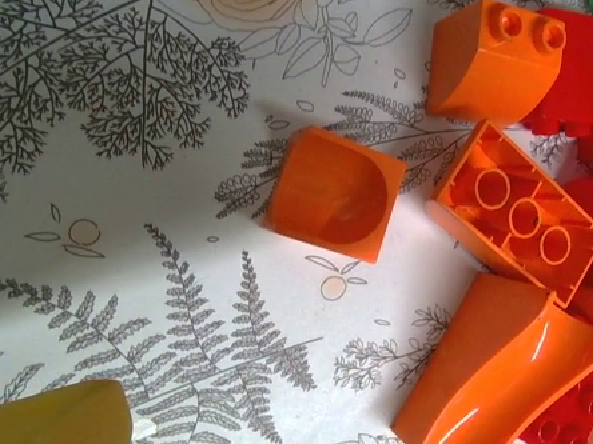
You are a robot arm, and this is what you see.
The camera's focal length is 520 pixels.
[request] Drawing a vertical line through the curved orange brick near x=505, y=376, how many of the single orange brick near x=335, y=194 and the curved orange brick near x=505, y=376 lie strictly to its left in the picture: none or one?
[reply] One
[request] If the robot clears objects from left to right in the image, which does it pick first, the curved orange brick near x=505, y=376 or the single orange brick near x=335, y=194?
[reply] The single orange brick
